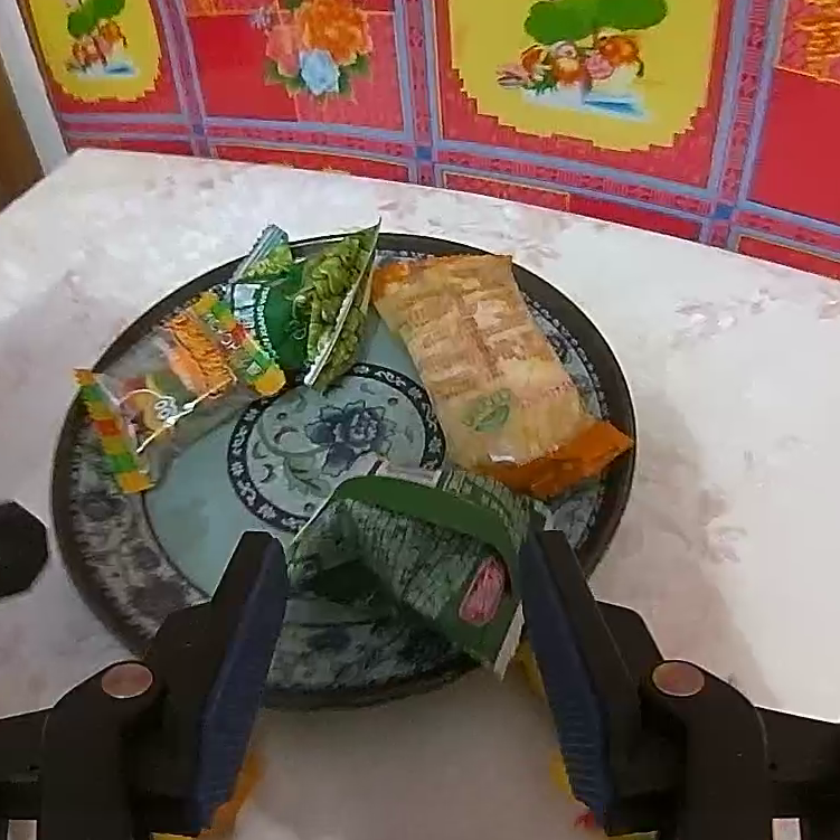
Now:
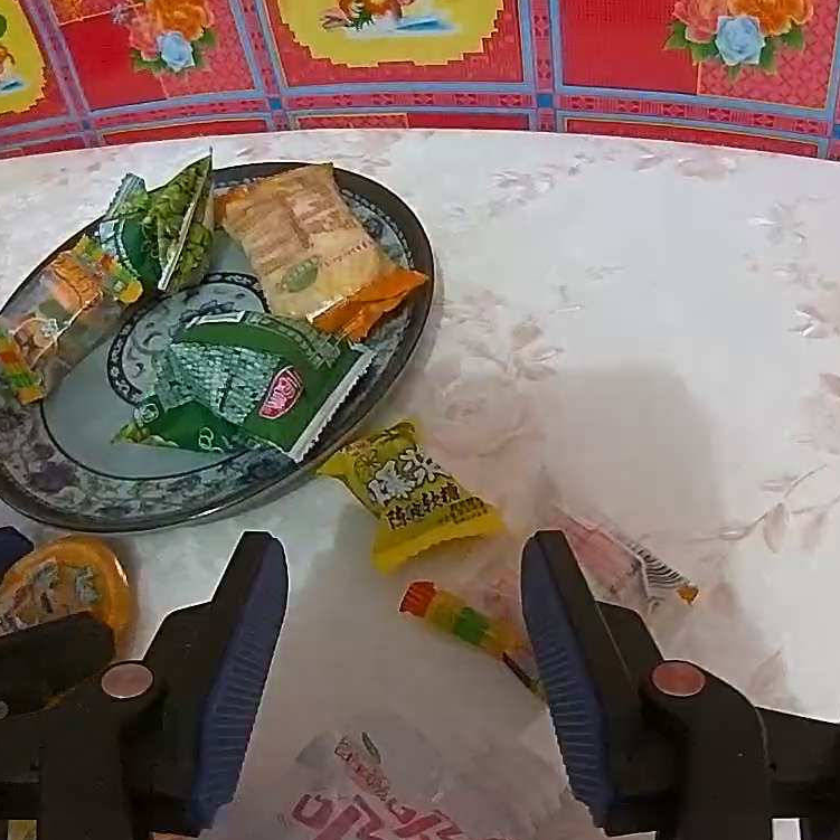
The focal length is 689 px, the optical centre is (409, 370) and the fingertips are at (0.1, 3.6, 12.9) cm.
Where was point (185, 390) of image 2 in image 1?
[351, 549]
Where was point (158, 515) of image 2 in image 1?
[300, 684]
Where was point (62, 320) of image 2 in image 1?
[181, 401]
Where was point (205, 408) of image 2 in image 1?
[380, 580]
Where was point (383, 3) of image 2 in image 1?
[572, 72]
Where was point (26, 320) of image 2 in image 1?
[134, 389]
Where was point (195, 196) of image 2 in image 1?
[358, 276]
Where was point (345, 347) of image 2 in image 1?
[532, 510]
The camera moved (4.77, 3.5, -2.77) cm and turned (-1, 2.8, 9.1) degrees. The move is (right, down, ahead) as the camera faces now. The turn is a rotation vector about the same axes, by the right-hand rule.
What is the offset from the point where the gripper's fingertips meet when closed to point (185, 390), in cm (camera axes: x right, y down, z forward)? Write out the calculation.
Match in image 1: (351, 549)
Lens distortion: small
Corrected for the turn = (351, 549) rotated by (1, -2.8, -9.1) degrees = (346, 547)
Disparity in x = 346 − 185 = 161 px
Pixels from centre = 346 − 409 = -63 px
Depth = (focal length × move right − pixels from centre × move ahead) / disparity = (689 × 4.77 − (-63) × (-2.77)) / 161 = (3286.53 − 174.51) / 161 = 3112.02 / 161 = 19.3 cm
Right of the camera ≈ -6.6 cm
Down from the camera ≈ 0.6 cm
From the fingertips = (right, down, depth) − fingertips = (-6.6, 0.6, 19.3) − (0.1, 3.6, 12.9) = (-6.7, -3.0, 6.4) cm
Would closing now pinch that exact spot? no
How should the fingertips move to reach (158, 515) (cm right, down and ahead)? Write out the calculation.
Match in image 1: (300, 684)
Lens distortion: too large to triangulate
Depth ≈ 17.6 cm
Right of the camera ≈ -6.8 cm
Down from the camera ≈ 3.9 cm
From the fingertips = (right, down, depth) − fingertips = (-6.8, 3.9, 17.6) − (0.1, 3.6, 12.9) = (-6.9, 0.3, 4.7) cm
Would closing now pinch that exact spot? no
